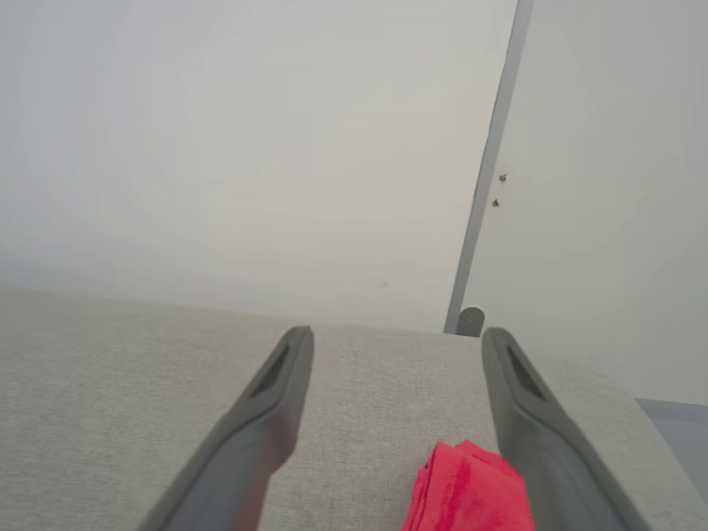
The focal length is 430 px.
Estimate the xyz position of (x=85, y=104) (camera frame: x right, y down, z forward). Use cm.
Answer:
(-32.7, -19.8, 54.7)

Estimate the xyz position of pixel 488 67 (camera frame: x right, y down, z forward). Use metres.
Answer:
(0.165, -0.244, 0.516)

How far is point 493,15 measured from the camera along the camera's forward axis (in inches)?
19.38

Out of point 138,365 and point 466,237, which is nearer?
point 138,365

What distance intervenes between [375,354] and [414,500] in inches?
7.15

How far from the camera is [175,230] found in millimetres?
619

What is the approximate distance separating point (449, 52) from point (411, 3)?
0.070 metres

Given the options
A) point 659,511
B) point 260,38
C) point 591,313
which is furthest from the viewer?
point 591,313

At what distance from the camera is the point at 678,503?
302mm

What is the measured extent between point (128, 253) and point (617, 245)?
2.459ft

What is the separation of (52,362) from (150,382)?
84 mm

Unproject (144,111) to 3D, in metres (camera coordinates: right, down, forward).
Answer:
(-0.257, -0.190, 0.551)

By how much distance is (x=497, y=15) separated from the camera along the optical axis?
49.2 centimetres

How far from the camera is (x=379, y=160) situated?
0.572 m

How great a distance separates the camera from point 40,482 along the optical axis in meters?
0.270

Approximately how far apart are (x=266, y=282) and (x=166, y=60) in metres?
0.312

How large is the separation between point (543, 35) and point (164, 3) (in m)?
0.464

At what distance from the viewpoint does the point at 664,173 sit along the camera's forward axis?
619 mm

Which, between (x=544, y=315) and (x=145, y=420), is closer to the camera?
(x=145, y=420)

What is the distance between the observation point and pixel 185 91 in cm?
53.9

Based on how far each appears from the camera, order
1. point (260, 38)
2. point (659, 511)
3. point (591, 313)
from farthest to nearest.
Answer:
point (591, 313) > point (260, 38) > point (659, 511)

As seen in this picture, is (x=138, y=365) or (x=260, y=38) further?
(x=260, y=38)

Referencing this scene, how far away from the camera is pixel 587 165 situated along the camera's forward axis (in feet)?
2.023
